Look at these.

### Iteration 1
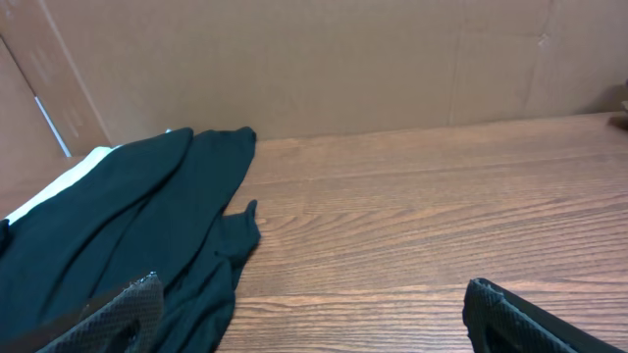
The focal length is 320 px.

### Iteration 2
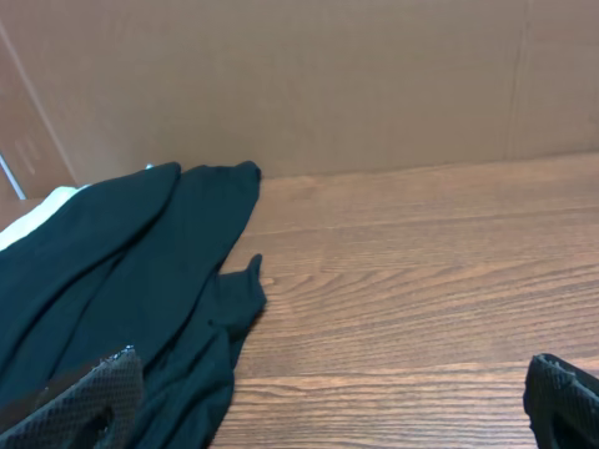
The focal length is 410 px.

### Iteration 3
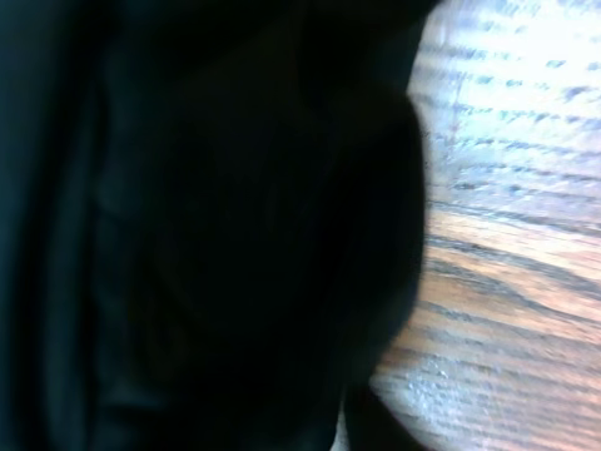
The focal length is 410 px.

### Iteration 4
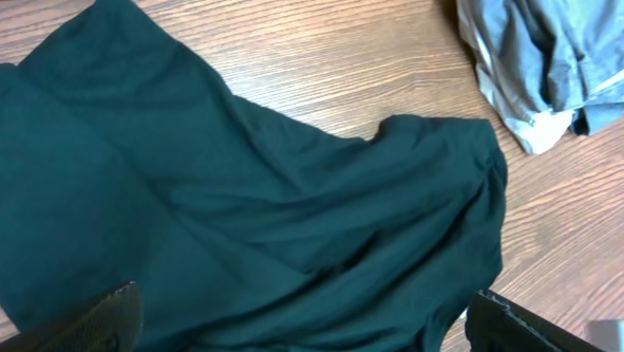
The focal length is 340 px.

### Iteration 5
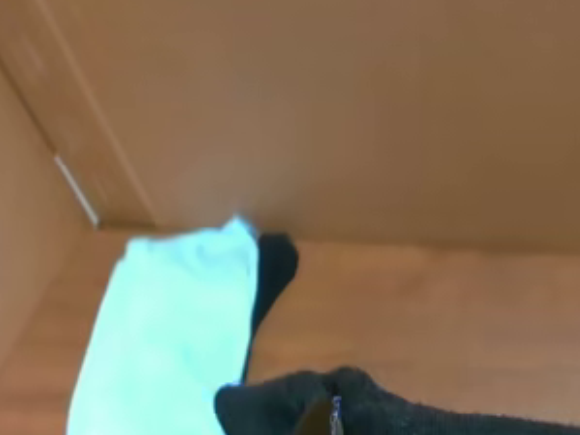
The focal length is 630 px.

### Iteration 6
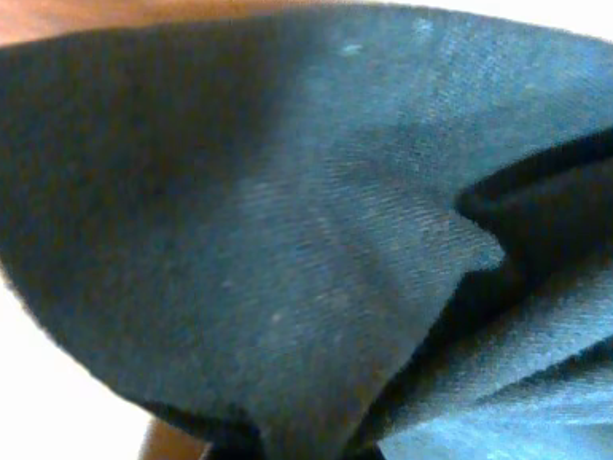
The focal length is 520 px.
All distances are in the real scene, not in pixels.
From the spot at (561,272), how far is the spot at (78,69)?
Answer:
approximately 4.2 in
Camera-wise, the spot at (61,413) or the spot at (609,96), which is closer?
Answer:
the spot at (609,96)
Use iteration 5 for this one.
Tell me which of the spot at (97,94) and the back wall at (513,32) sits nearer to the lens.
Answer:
the back wall at (513,32)
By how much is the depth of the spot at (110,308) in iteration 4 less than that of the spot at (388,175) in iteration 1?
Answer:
15.3 in
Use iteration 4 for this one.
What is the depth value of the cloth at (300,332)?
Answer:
approximately 13.3 in
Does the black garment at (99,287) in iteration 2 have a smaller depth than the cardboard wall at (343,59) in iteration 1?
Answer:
yep
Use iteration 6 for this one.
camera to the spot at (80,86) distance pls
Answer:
approximately 3.4 in
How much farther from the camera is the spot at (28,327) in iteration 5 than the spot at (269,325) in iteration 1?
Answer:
22.5 in
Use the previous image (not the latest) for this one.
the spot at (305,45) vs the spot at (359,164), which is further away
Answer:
the spot at (359,164)
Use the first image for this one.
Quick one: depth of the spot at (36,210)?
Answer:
approximately 16.0 in
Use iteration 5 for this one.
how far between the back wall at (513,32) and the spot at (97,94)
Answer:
approximately 18.2 in
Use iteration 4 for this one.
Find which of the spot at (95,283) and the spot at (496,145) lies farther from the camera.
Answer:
the spot at (496,145)
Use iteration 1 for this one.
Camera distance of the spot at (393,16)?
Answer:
approximately 20.0 in
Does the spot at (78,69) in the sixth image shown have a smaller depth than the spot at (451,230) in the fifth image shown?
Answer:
yep
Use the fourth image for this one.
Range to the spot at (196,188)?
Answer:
approximately 13.4 in
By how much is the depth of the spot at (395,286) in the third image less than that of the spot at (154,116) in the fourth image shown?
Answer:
9.9 in
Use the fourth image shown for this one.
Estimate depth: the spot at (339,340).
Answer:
approximately 13.6 in
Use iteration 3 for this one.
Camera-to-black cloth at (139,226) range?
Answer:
approximately 3.5 in
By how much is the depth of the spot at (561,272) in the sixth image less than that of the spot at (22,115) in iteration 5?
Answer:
27.0 in
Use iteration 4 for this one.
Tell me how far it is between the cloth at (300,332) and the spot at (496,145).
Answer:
approximately 14.2 in
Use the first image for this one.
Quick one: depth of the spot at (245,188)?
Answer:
approximately 18.8 in
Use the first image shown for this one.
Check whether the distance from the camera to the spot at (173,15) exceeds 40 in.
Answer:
nope
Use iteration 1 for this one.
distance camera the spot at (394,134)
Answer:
approximately 23.3 in
